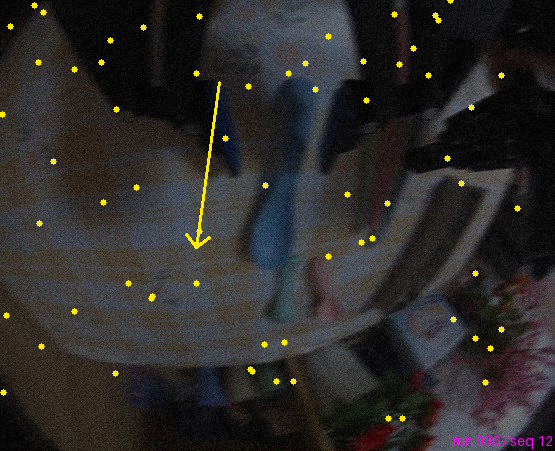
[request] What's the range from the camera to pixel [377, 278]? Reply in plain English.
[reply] Depth: 0.311 meters.
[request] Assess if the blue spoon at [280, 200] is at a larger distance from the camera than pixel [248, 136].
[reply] Yes.
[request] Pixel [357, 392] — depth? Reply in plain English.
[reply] It's 0.307 meters away.
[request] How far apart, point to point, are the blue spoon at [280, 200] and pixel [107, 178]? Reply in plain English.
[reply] About 0.129 meters apart.
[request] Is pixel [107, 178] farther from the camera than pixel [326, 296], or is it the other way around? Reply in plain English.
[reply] Pixel [326, 296], I'd say.
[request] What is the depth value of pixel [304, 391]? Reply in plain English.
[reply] 0.316 meters or so.
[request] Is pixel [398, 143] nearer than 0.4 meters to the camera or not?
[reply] Yes.
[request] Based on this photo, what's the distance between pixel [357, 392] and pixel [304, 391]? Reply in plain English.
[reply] It's about 0.110 meters.
